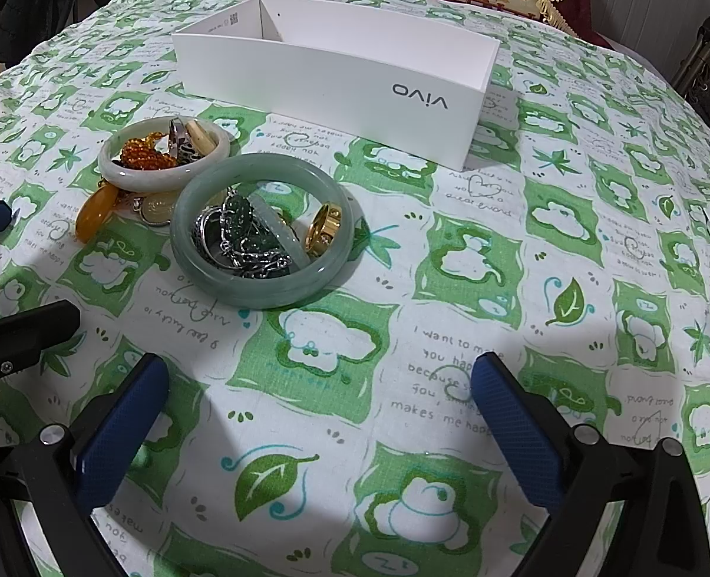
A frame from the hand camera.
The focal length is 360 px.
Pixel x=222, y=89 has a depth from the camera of eighteen centimetres.
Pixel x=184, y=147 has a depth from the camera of fourteen centimetres.
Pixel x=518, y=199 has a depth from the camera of sixteen centimetres.
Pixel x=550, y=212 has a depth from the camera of sixteen centimetres.
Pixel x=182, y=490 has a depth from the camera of nine centimetres.
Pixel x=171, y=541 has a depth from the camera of eight centimetres.
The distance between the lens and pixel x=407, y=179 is sixteen centimetres.
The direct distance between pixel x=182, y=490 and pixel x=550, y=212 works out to nineteen centimetres.
